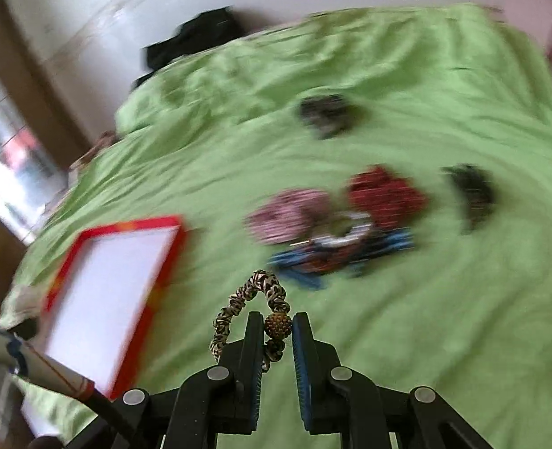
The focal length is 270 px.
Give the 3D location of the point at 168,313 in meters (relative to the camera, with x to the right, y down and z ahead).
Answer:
(-0.127, 0.103, 0.294)

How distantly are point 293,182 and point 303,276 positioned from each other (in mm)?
154

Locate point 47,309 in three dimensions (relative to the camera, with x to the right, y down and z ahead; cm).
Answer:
(-40.4, 13.8, 33.8)

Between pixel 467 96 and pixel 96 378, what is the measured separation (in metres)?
0.685

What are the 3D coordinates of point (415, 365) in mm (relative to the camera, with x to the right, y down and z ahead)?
(115, 113, 181)

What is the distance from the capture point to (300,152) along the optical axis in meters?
0.431

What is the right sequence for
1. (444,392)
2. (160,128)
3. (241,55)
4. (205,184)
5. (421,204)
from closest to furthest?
(444,392) → (421,204) → (205,184) → (241,55) → (160,128)

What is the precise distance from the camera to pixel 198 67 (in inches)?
23.86

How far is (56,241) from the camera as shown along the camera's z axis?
48.6cm

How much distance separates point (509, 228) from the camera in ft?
0.736

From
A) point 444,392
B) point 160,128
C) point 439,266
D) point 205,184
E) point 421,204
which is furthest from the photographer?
point 160,128

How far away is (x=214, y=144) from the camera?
0.557m

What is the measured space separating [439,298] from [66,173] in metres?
1.424

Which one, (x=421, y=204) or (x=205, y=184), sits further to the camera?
(x=205, y=184)

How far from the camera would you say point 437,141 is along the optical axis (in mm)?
357

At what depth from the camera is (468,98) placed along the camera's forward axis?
33.8cm

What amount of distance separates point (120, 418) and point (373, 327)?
0.726ft

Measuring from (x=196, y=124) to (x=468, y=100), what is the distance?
570 millimetres

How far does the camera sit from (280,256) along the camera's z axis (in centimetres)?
29.9

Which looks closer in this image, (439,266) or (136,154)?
(439,266)

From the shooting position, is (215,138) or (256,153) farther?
(215,138)

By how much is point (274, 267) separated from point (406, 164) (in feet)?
0.759

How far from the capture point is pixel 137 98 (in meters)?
0.664
